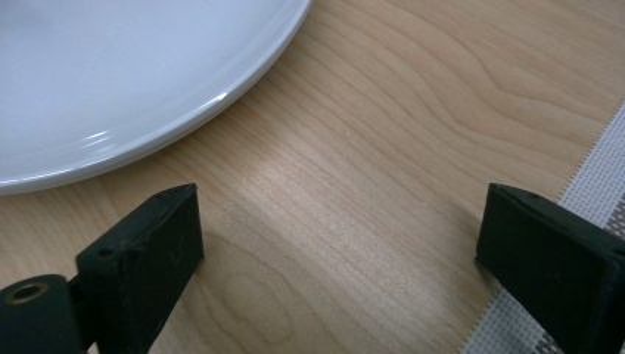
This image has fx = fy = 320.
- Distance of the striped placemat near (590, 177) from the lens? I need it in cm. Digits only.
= 10.7
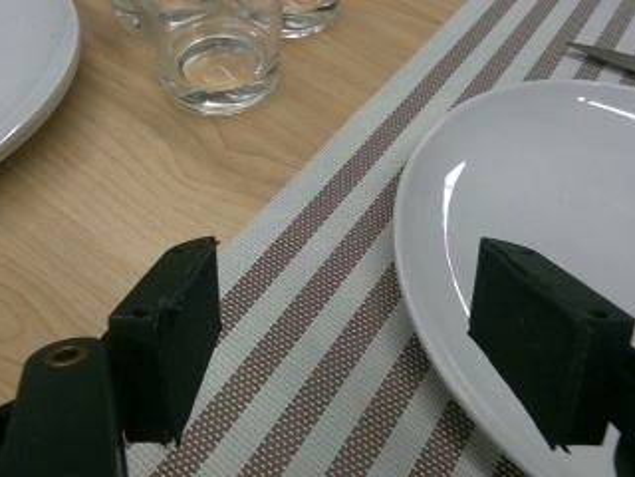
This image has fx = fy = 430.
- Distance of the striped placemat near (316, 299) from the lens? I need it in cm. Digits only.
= 17.3
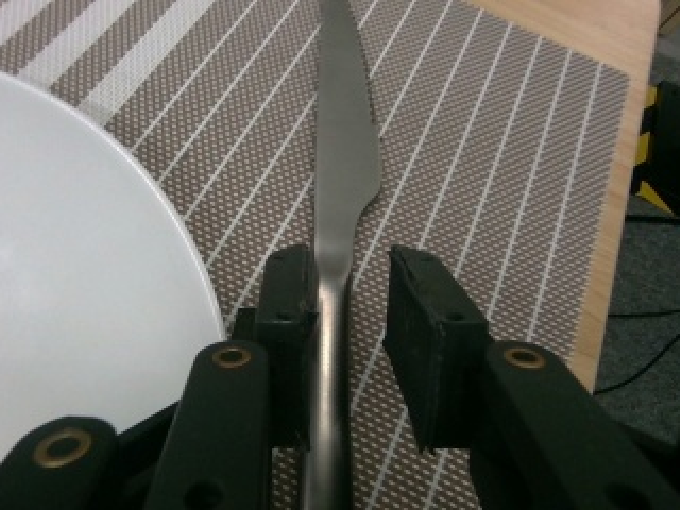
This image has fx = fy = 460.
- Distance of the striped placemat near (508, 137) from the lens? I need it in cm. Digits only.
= 16.3
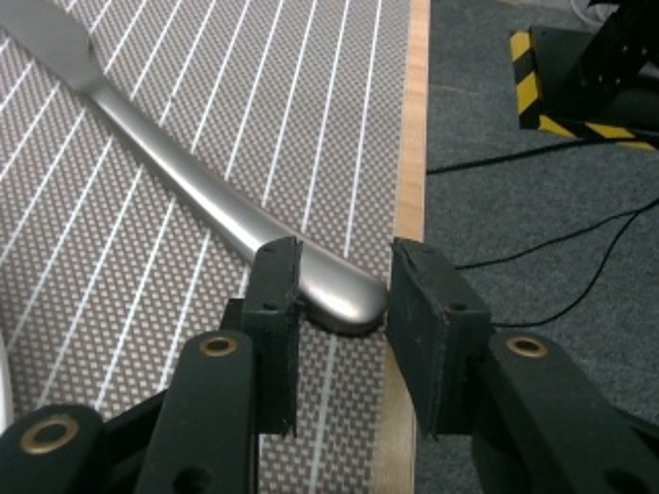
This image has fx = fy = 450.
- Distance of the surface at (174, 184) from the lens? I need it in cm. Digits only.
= 12.5
